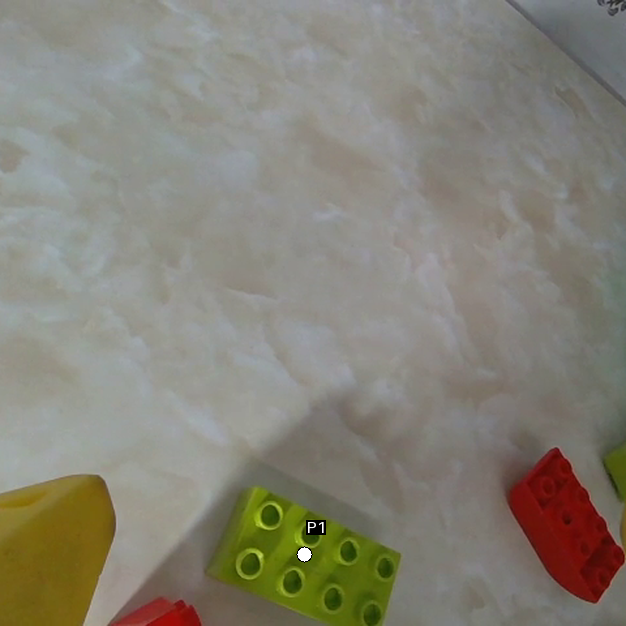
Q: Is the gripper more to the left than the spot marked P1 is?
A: No.
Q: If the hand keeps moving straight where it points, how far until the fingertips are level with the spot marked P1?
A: 5.5 centimetres.
